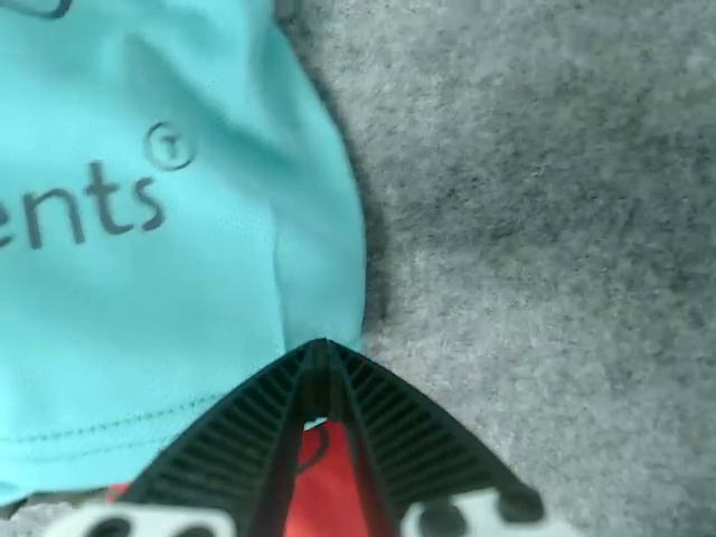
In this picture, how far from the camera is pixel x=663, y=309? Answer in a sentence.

The distance from the camera to pixel x=663, y=309 is 171 millimetres.

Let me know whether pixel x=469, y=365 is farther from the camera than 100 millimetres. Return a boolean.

true

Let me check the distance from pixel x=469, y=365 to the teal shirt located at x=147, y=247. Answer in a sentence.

The 3D distance between pixel x=469, y=365 and the teal shirt located at x=147, y=247 comes to 116 millimetres.

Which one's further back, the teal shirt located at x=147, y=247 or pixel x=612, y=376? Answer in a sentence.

Between the teal shirt located at x=147, y=247 and pixel x=612, y=376, the object deeper in the scene is pixel x=612, y=376.

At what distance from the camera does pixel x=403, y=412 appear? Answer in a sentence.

The depth at pixel x=403, y=412 is 99 millimetres.

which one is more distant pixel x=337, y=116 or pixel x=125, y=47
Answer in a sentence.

In terms of distance to the camera, between pixel x=337, y=116 and pixel x=125, y=47 the larger belongs to pixel x=337, y=116.

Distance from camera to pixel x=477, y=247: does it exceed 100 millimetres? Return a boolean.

true

